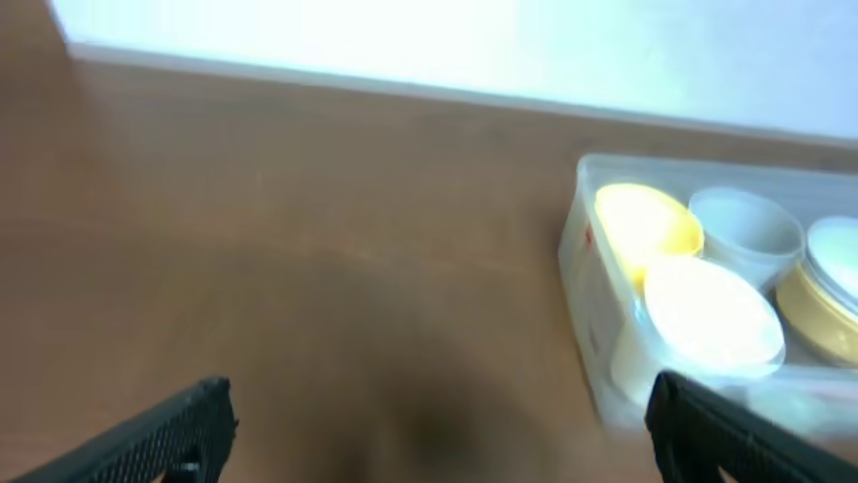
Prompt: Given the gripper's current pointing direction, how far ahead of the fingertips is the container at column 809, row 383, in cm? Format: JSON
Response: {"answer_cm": 9.5}

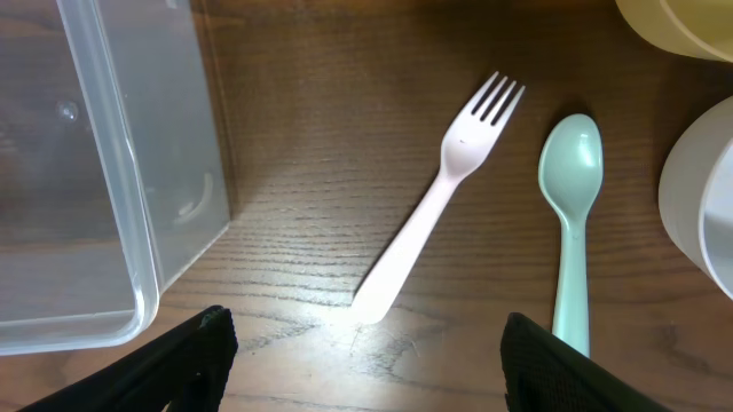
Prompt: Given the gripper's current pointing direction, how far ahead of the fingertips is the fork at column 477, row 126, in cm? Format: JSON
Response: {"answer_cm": 12.7}

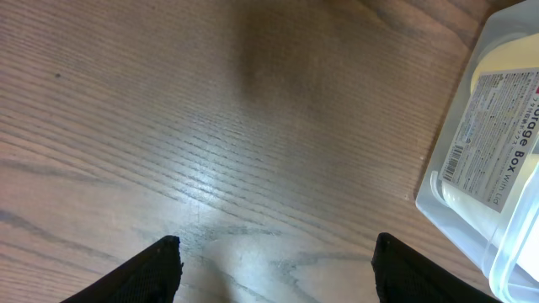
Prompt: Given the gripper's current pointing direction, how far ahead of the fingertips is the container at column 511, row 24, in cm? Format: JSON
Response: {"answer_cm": 14.1}

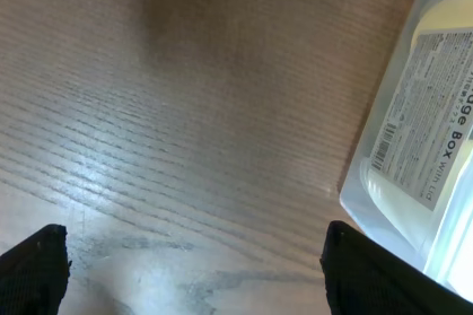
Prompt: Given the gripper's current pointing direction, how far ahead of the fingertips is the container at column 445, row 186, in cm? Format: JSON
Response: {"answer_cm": 4.9}

